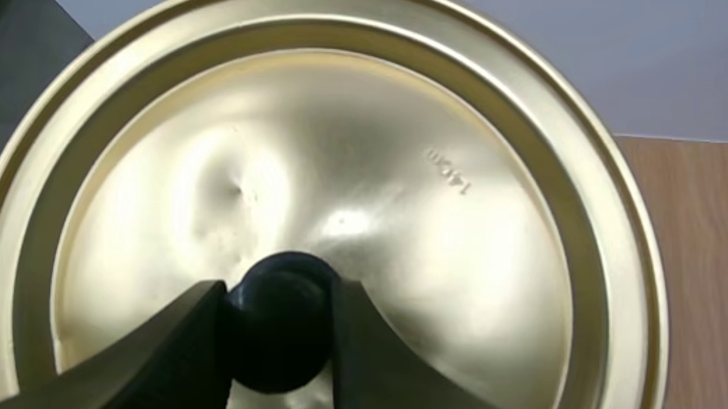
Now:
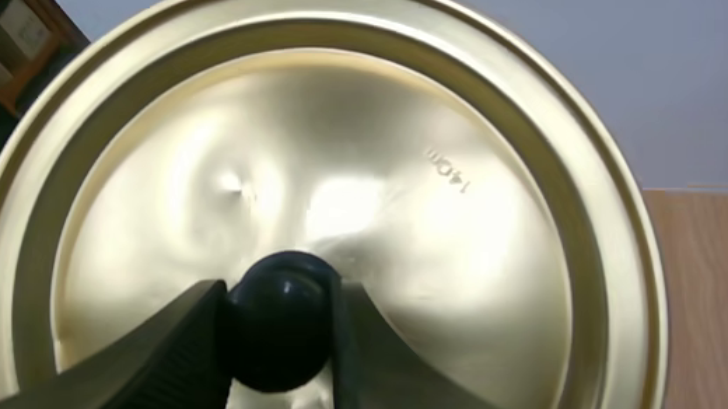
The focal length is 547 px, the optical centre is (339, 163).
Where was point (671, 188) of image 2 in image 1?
[674, 138]
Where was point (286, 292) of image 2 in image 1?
moved
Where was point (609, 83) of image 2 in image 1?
[626, 17]
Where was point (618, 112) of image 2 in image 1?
[631, 52]
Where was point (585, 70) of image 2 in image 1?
[600, 1]
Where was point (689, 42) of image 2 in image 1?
out of view
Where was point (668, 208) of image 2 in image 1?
[672, 158]
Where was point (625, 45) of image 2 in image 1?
out of view
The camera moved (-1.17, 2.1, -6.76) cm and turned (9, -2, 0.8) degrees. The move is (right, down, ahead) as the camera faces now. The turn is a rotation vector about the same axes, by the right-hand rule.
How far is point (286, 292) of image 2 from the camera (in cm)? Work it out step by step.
In image 1: it moved, so can't triangulate
Estimated depth ~ 11.6 cm
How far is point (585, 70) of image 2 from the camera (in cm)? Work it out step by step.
In image 1: (600, 1)
Lens distortion: small
With the camera's turn undone = (600, 1) rotated by (-9, 2, -0.8) degrees = (613, 85)
Shift in x = 613 - 585 = 28 px
Pixels from centre = 613 - 339 = 274 px
Depth = (focal length * move right - pixels from centre * move ahead) / shift = (547 * (-1.17) - 274 * (-6.76)) / 28 = (-639.99 - (-1852.24)) / 28 = 1212.25 / 28 = 43.3 cm
